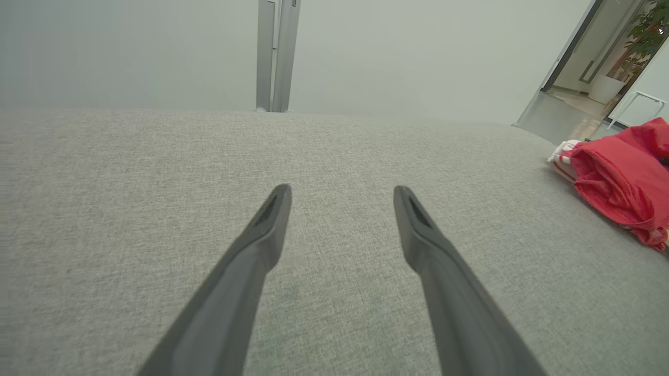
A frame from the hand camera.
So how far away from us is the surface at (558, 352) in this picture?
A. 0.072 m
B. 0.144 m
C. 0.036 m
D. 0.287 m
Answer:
B
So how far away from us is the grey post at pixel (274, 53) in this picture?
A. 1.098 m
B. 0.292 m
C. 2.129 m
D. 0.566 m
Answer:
D
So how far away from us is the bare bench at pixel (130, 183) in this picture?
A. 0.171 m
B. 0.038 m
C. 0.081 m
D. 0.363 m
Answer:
A
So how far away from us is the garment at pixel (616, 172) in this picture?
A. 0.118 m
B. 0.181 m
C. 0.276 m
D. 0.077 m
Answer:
C
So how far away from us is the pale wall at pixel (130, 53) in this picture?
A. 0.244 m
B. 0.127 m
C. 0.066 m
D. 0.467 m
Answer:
D
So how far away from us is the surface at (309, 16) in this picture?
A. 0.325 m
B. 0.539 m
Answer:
B
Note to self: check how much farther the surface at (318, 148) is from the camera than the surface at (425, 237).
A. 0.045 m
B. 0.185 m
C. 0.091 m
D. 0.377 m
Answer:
B
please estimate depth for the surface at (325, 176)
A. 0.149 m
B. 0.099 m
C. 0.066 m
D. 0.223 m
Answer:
D
